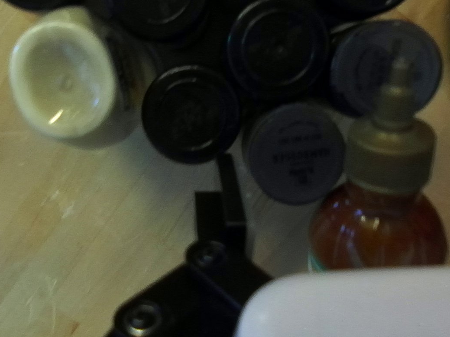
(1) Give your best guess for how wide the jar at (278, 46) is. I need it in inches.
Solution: 1.7 in
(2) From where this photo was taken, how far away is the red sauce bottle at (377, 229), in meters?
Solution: 0.185 m
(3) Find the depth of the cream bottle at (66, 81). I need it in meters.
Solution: 0.169 m
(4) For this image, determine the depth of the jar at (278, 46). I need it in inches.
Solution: 7.4 in
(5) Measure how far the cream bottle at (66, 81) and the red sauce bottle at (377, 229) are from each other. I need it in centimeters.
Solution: 13.6 cm
